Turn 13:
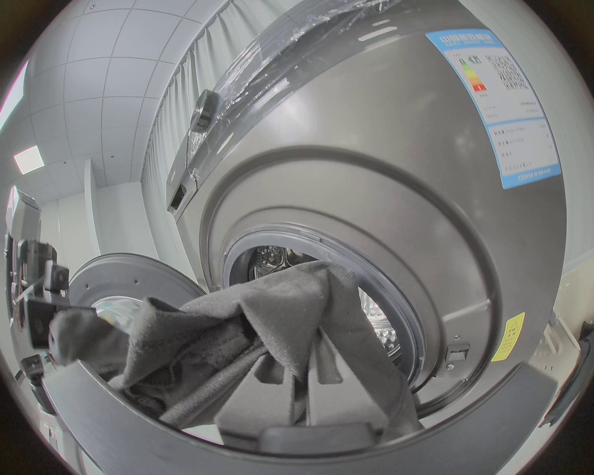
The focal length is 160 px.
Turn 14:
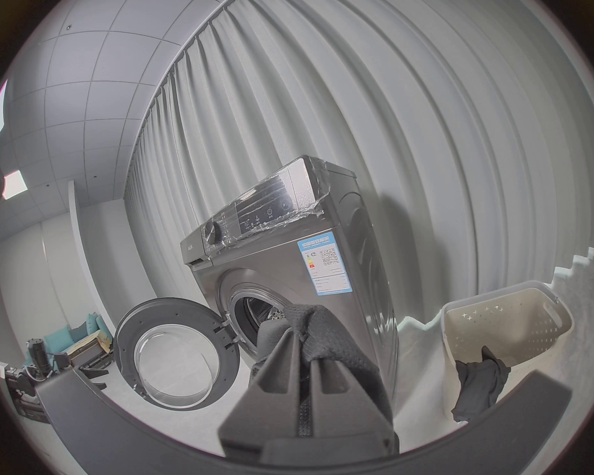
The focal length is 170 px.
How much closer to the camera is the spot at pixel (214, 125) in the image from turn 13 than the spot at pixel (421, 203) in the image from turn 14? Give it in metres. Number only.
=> 0.471
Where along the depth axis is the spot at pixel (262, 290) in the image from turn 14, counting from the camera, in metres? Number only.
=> 0.403
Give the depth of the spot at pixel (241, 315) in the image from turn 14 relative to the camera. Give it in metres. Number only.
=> 0.542
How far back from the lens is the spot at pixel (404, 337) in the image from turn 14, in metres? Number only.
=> 0.690
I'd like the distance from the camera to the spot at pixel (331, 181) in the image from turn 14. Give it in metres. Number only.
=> 0.306
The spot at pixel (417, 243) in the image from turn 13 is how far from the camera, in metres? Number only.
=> 0.093
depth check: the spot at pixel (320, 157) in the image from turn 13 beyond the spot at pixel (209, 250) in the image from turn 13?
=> No
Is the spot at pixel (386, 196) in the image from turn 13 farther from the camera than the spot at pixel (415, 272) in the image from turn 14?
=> No
